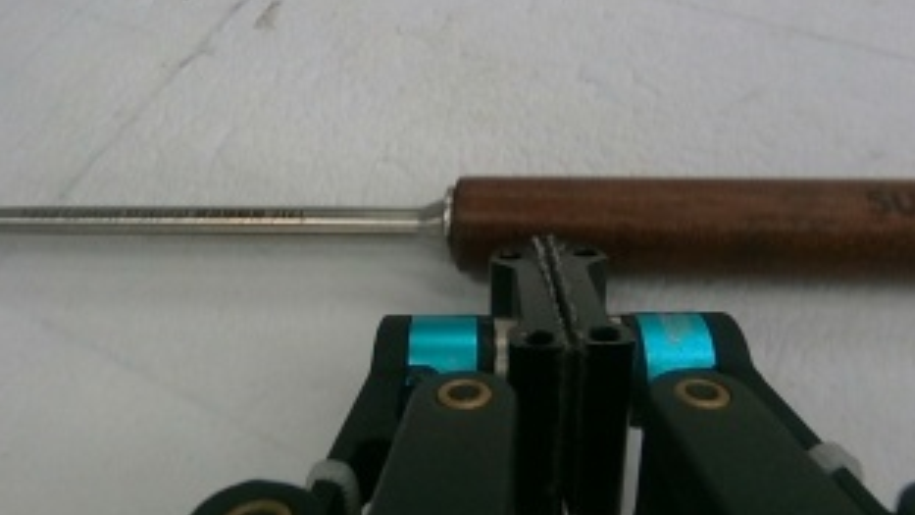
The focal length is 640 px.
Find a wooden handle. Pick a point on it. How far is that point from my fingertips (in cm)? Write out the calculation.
Where the fingertips would meet: at (526, 304), depth ≈ 11.2 cm
Wooden handle: at (863, 228), depth ≈ 10.9 cm
Forward = object depth - fingertip depth = 10.9 - 11.2 = -0.3 cm
Right of the fingertips ≈ 5.8 cm
Down from the fingertips ≈ -1.3 cm
Distance = √(forward² + right² + down²) = √((-0.3)² + 5.8² + (-1.3)²) = 6.0 cm
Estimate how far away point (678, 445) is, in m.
0.061
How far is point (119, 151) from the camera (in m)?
0.141
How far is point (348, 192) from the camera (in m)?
0.131
